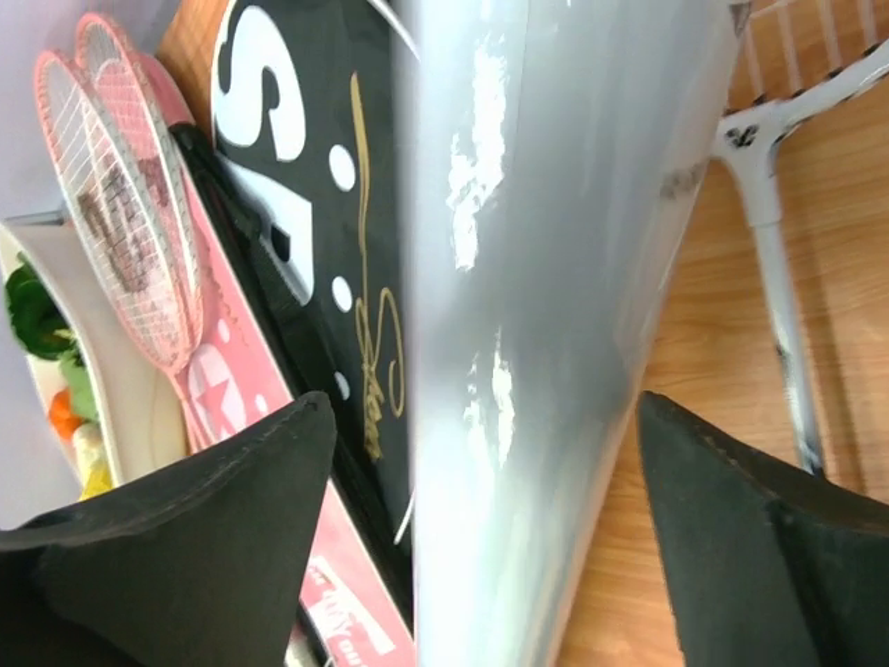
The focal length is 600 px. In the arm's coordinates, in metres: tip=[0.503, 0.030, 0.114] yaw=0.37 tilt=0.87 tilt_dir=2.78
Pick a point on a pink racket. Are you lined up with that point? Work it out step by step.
Pink racket: at (127, 218)
Going straight down, the gripper lands at: (637, 317)
Error right in the picture: about -0.395 m
Error up in the picture: about 0.002 m
Picture right, in the arm's axes = (cos(yaw), sin(yaw)) = (cos(0.37), sin(0.37)) = (0.932, 0.362)
Picture up, in the arm's axes = (-sin(yaw), cos(yaw)) = (-0.362, 0.932)
Move = error right * picture right + error up * picture up = -0.395 * (0.932, 0.362) + 0.002 * (-0.362, 0.932) = (-0.369, -0.141) m
Target = tip + move = (0.503, 0.030) + (-0.369, -0.141) = (0.134, -0.111) m
Length of the move = sqrt((-0.369)^2 + (-0.141)^2) = 0.395 m
Lined up (within 0.02 m)? 0.395 >= 0.02, so no
